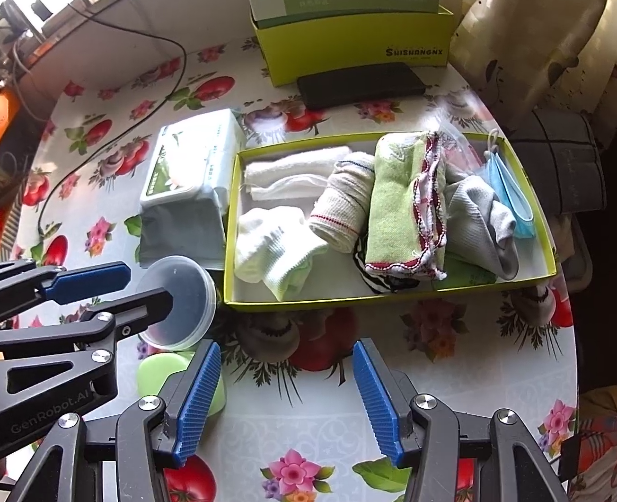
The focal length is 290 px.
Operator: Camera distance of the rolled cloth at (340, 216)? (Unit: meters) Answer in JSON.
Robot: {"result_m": 0.216}
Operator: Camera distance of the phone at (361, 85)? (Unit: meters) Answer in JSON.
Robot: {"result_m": 0.330}
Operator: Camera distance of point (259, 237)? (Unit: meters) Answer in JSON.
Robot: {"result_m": 0.222}
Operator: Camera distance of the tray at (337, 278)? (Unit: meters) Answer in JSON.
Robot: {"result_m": 0.239}
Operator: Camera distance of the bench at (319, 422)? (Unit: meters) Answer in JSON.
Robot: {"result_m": 0.198}
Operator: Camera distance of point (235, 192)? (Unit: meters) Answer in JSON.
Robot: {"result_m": 0.256}
